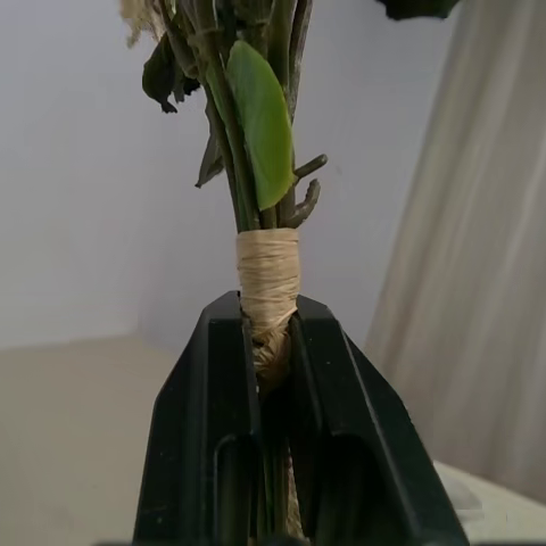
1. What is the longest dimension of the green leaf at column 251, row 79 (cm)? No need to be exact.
3
